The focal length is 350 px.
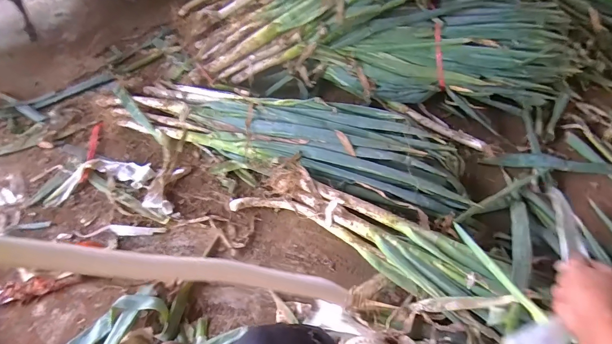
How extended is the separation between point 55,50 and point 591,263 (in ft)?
5.484

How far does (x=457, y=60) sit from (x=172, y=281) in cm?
88.7

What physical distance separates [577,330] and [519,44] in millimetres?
791

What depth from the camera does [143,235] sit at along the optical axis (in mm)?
807

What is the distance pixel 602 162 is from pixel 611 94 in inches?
12.98

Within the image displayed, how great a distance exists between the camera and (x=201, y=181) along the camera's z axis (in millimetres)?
899

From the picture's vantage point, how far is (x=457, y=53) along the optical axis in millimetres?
944

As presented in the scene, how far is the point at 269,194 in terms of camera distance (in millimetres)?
866

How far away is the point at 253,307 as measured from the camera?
0.715m

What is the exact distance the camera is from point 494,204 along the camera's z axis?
839mm

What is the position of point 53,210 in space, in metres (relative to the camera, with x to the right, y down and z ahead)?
(-0.608, 0.093, 0.852)

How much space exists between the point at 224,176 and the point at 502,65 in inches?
29.81

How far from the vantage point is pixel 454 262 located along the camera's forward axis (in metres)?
0.696

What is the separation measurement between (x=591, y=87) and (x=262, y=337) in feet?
4.208

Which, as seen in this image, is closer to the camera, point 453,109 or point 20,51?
point 453,109

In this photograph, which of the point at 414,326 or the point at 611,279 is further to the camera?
the point at 414,326

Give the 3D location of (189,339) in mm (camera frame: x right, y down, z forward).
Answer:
(-221, 317, 670)

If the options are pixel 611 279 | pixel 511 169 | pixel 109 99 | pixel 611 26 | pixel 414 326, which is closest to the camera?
pixel 611 279

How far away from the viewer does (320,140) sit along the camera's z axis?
87.3 centimetres

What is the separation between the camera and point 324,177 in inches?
33.88

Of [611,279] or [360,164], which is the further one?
[360,164]

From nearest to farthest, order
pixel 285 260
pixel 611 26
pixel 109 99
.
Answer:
pixel 285 260 → pixel 109 99 → pixel 611 26

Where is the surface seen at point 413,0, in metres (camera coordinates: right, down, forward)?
(0.286, -0.455, 0.943)
